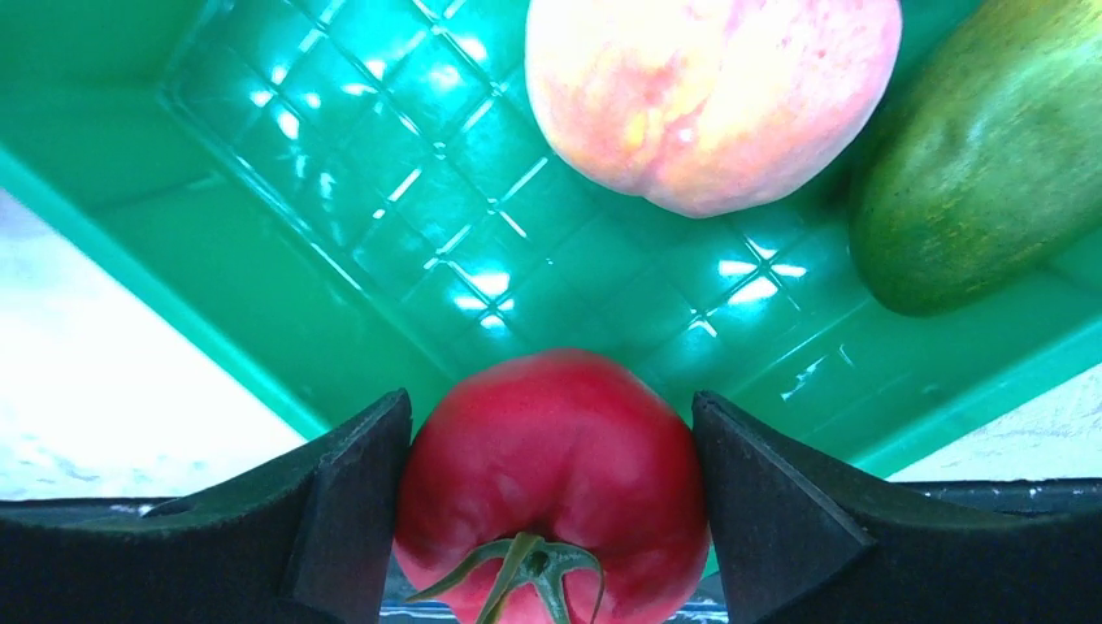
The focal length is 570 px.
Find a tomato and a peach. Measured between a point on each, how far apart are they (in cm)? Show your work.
Tomato: at (552, 488), depth ≈ 11.8 cm
Peach: at (706, 98), depth ≈ 10.7 cm
Offset across the image ≈ 8.3 cm
Depth offset = 11.8 - 10.7 = 1.1 cm
Distance = √(offset across the image² + depth offset²) = √(8.3² + 1.1²) = 8.4 cm
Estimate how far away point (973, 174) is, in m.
0.124
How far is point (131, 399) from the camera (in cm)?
25.3
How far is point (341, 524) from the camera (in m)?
0.104
